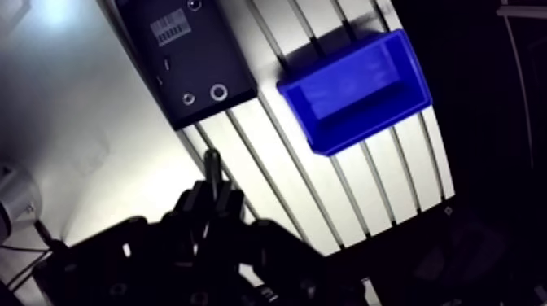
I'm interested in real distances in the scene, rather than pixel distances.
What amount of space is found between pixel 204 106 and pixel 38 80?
0.972ft

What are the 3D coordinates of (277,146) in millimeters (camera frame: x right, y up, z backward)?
(10, 21, -453)

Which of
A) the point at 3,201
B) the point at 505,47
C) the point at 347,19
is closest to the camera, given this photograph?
the point at 347,19

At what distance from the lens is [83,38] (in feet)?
1.226

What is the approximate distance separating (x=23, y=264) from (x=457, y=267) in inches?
51.11

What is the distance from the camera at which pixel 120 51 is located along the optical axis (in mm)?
384

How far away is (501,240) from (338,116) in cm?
90.5

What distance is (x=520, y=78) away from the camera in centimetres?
127.0

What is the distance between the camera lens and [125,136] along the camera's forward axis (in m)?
0.437

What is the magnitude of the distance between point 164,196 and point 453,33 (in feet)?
4.702

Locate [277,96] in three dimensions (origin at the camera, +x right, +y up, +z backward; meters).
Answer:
(0.011, 0.089, -0.423)

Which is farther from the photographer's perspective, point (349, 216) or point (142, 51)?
point (349, 216)

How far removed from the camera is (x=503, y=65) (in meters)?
1.251

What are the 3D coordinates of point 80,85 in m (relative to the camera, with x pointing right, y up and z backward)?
(-0.290, 0.117, -0.402)

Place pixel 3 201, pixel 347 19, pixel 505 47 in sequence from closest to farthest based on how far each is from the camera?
1. pixel 347 19
2. pixel 3 201
3. pixel 505 47

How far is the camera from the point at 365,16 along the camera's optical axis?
374 mm

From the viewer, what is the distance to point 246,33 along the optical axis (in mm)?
388

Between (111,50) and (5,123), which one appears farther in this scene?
(5,123)

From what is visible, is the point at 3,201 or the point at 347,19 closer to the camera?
the point at 347,19

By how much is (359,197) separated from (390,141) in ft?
0.338

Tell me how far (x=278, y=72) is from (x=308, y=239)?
287 millimetres

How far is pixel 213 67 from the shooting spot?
401 mm

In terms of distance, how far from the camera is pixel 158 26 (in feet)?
1.233
